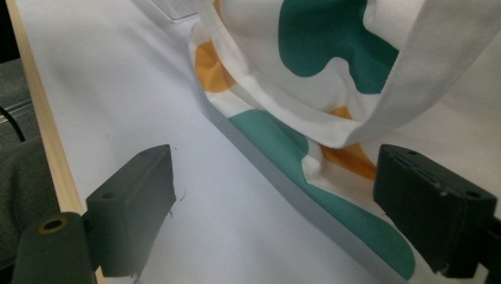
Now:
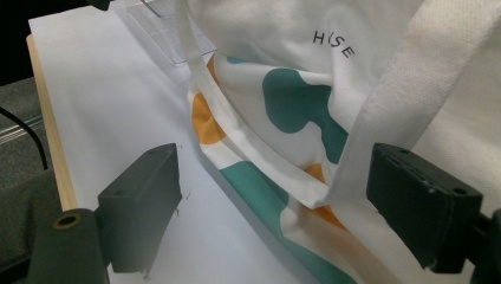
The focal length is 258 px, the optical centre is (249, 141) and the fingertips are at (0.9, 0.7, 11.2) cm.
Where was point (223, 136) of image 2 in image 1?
[232, 84]
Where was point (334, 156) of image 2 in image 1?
[372, 87]
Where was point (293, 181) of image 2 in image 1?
[315, 125]
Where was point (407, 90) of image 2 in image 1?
out of view
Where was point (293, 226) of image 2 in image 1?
[316, 174]
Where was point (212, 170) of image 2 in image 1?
[219, 120]
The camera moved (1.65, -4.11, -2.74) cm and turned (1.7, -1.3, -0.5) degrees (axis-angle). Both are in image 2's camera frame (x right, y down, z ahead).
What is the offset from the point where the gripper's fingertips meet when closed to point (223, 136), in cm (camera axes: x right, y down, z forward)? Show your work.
Match in image 1: (232, 84)
Lens distortion: small
Without the rotation = (232, 84) rotated by (-1.7, 1.3, 0.5) degrees = (238, 92)
Shift in y = 92 - 136 = -44 px
Pixels from centre = 92 - 141 = -49 px
Depth = (focal length * move down - pixels from centre * move ahead) / shift = (258 * (-4.11) - (-49) * (-2.74)) / (-44) = (-1060.38 - 134.26) / (-44) = -1194.64 / (-44) = 27.2 cm
Right of the camera = (x - centre x) * depth / focal length = (223 - 249) * 27.2 / 258 = -2.7 cm
Down from the camera = (y - centre y) * depth / focal length = (136 - 141) * 27.2 / 258 = -0.5 cm
From the fingertips = (right, down, depth) - fingertips = (-2.7, -0.5, 27.2) - (0.9, 0.7, 11.2) = (-3.6, -1.2, 16.0) cm
Would closing now pinch that exact spot? no
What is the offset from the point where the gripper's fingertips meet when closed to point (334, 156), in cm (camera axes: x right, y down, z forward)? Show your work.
Match in image 1: (372, 87)
Lens distortion: small
Without the rotation = (372, 87) rotated by (-1.7, 1.3, 0.5) degrees = (379, 95)
Shift in y = 95 - 156 = -61 px
Pixels from centre = 95 - 141 = -46 px
Depth = (focal length * move down - pixels from centre * move ahead) / shift = (258 * (-4.11) - (-46) * (-2.74)) / (-61) = (-1060.38 - 126.04) / (-61) = -1186.42 / (-61) = 19.4 cm
Right of the camera = (x - centre x) * depth / focal length = (334 - 249) * 19.4 / 258 = 6.4 cm
Down from the camera = (y - centre y) * depth / focal length = (156 - 141) * 19.4 / 258 = 1.1 cm
From the fingertips = (right, down, depth) - fingertips = (6.4, 1.1, 19.4) - (0.9, 0.7, 11.2) = (5.5, 0.4, 8.2) cm
Would closing now pinch that exact spot? no
